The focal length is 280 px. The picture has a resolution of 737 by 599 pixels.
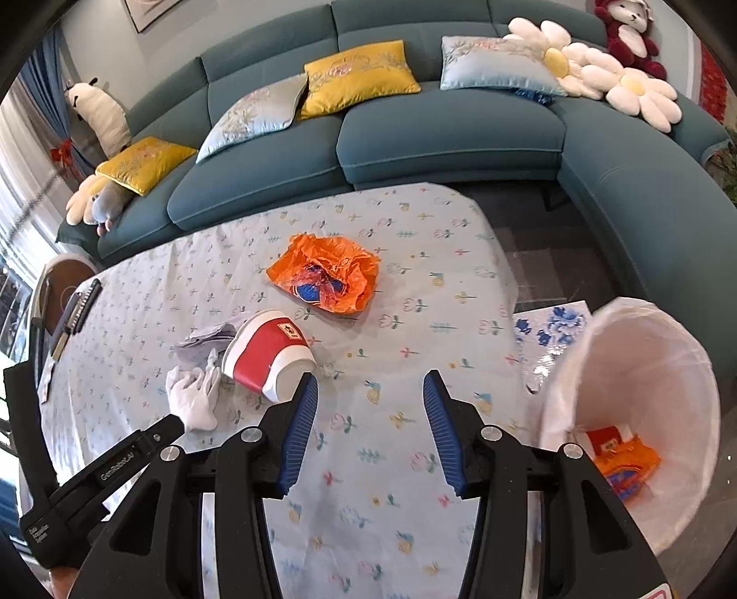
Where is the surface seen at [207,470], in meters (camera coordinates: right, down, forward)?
(-0.049, 0.048, 0.066)

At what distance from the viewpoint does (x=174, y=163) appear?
101.6 centimetres

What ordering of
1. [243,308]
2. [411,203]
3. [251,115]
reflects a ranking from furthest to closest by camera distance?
[251,115] > [411,203] > [243,308]

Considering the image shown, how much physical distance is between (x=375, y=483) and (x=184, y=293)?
397 mm

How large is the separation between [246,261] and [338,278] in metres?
0.17

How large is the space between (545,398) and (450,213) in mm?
257

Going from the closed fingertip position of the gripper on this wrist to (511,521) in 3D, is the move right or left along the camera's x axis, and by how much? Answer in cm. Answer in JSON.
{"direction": "right", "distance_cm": 3.1}

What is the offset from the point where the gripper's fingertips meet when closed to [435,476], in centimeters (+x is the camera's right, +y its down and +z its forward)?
(5.1, 9.7, 6.7)

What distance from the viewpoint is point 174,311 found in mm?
374

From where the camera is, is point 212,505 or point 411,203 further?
point 411,203

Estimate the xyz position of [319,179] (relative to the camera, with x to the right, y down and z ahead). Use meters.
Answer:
(-0.152, -0.390, 0.787)

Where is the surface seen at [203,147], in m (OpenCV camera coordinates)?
(-0.654, -0.634, 0.844)

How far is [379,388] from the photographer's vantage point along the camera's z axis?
24.9cm

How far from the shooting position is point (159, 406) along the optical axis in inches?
11.28

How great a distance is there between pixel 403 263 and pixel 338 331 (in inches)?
4.20

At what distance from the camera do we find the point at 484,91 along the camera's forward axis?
673mm

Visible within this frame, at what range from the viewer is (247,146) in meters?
0.81

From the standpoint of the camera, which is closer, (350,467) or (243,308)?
(350,467)

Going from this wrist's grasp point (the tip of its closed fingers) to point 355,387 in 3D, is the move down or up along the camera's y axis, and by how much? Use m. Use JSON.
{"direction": "down", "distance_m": 0.034}

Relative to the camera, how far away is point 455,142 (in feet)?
2.21

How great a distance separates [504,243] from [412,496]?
0.87 meters

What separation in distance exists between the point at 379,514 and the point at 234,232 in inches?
18.31

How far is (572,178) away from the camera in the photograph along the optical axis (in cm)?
60.6

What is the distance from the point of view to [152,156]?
0.93 metres

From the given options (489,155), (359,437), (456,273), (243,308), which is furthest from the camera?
(489,155)

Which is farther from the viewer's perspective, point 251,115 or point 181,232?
point 181,232

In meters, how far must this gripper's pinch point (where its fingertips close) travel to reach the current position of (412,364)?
0.13
